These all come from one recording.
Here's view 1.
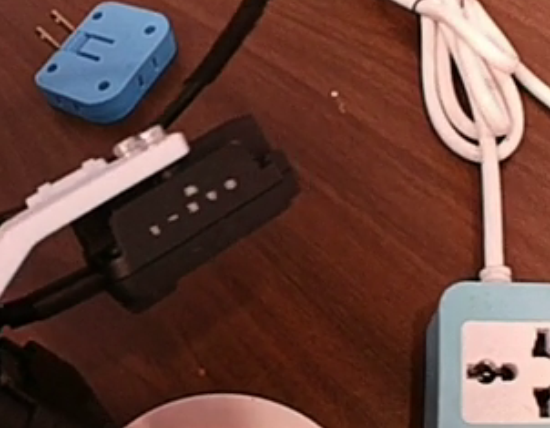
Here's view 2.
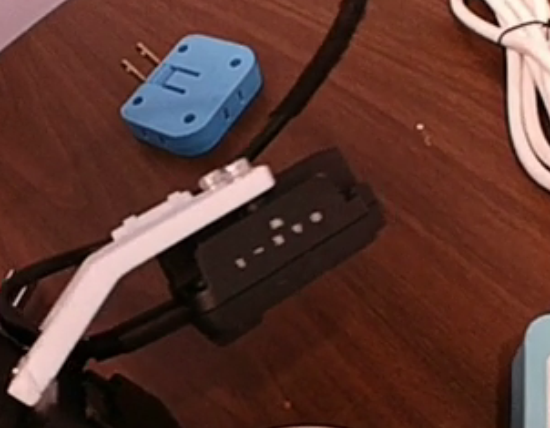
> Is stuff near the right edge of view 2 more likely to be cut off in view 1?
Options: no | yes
no
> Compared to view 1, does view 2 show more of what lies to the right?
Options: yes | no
no
